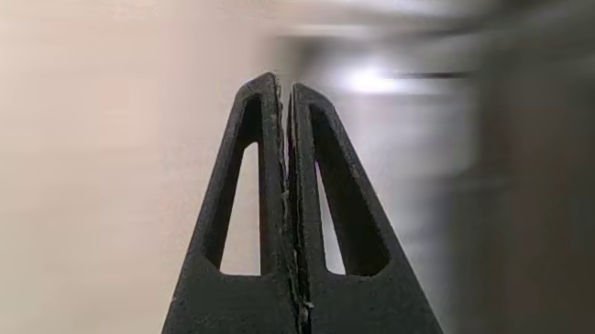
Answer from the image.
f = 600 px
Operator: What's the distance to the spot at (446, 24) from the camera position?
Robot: Around 52.2 centimeters
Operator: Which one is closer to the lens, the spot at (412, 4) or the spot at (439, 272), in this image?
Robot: The spot at (439, 272)
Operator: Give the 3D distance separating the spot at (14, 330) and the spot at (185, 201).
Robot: Around 15.6 centimeters
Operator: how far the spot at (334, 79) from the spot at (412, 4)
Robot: Around 9.7 centimeters
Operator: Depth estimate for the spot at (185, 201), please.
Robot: Around 47.2 centimeters
